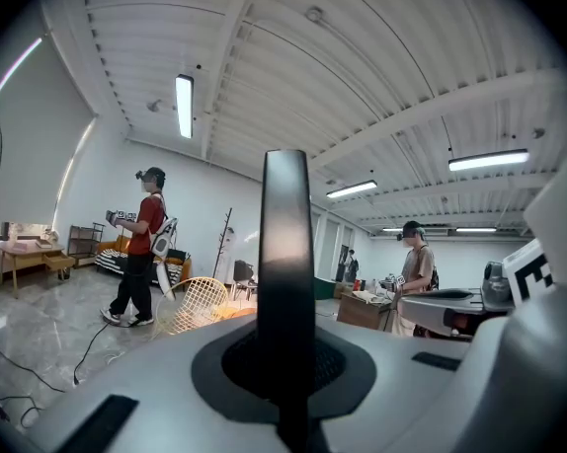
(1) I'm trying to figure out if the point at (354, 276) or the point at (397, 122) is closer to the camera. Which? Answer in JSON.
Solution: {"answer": "point at (397, 122)"}
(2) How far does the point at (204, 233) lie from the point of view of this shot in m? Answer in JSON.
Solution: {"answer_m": 2.98}
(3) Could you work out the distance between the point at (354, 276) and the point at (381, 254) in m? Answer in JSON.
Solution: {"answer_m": 1.57}
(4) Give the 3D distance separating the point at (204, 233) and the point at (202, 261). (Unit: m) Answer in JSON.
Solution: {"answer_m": 0.61}
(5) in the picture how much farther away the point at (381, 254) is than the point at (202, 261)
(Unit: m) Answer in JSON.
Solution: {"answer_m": 1.99}
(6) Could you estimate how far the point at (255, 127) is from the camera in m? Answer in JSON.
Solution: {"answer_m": 2.14}
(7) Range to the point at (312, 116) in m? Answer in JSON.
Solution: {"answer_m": 1.76}
